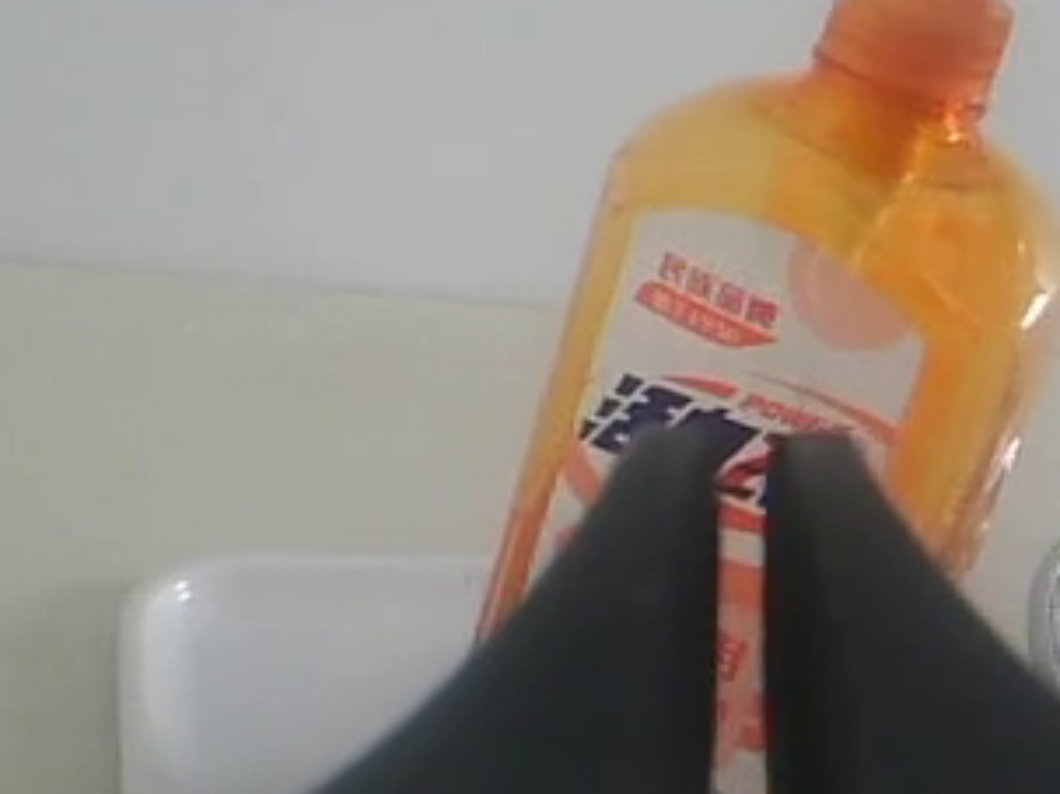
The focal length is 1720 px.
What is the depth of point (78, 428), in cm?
52.7
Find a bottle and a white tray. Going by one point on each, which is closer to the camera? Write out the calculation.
Bottle: at (816, 250), depth ≈ 29.6 cm
White tray: at (264, 662), depth ≈ 44.8 cm
Compare the depths: 29.6 < 44.8
Closer to the camera: bottle
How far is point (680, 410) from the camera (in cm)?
30.7
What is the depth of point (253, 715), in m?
0.429
